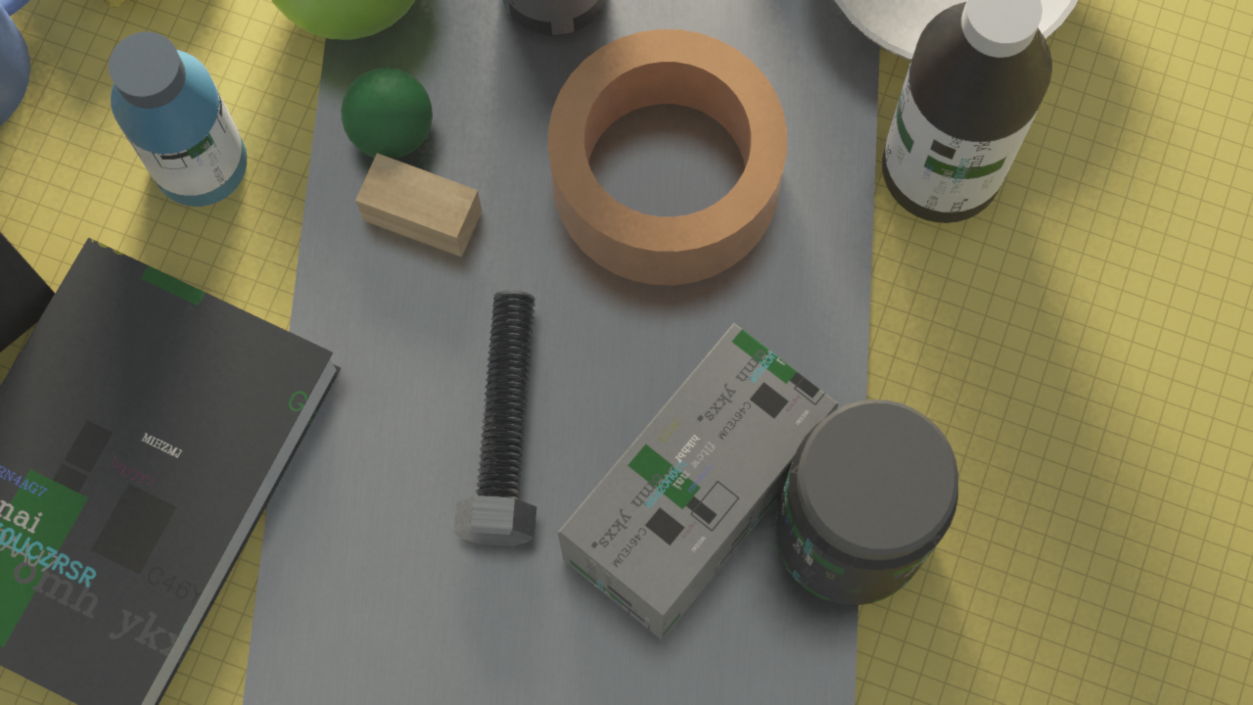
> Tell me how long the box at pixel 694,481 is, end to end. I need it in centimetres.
approx. 13 cm
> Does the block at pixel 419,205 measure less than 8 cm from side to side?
yes
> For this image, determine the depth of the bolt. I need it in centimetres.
approx. 88 cm
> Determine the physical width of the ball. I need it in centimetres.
approx. 4 cm
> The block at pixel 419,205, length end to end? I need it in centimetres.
approx. 5 cm
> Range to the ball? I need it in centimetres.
approx. 91 cm
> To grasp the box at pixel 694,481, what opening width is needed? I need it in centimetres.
approx. 6 cm
